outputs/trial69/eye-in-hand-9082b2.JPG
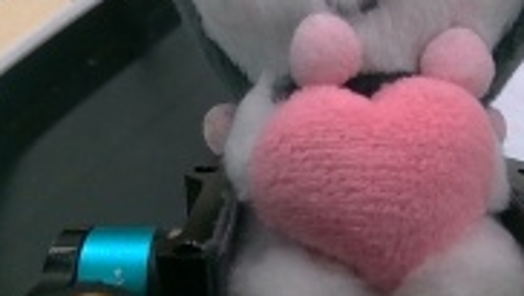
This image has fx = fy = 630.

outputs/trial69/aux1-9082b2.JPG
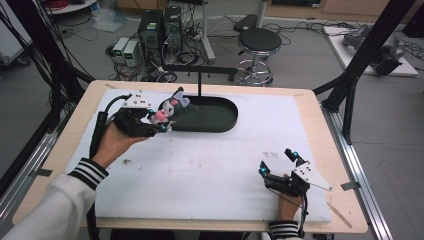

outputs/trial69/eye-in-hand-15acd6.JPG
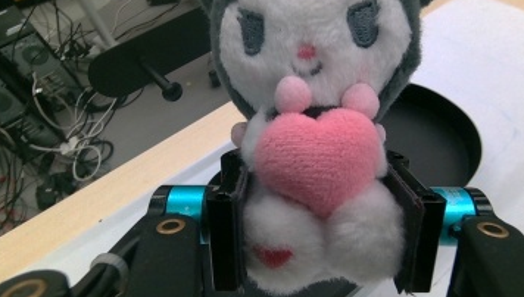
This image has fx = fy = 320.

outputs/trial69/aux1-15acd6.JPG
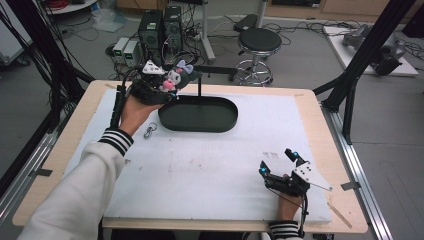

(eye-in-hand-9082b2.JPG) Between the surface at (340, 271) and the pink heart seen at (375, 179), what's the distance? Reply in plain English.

They're about 1.2 cm apart.

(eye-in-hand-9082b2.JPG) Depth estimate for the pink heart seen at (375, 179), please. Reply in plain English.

The depth is 5.9 cm.

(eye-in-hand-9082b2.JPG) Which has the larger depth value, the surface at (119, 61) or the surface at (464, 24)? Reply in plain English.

The surface at (119, 61).

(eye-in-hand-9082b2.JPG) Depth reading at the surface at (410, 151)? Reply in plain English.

I'd estimate 6.0 cm.

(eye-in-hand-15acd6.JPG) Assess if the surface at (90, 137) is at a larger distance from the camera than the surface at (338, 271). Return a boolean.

true

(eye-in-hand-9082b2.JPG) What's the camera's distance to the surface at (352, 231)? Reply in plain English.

Estimated at 6.0 cm.

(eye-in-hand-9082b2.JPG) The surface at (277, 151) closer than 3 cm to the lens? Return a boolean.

false

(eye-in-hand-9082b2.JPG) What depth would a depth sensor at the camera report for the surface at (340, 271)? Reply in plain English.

It's about 6.5 cm away.

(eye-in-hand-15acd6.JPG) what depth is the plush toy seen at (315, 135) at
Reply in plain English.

That's 5.9 cm.

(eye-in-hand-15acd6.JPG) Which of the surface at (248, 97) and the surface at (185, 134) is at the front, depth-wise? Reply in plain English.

The surface at (248, 97) is nearer.

